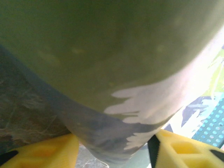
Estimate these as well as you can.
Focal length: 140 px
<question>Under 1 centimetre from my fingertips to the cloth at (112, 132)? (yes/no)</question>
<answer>No.</answer>
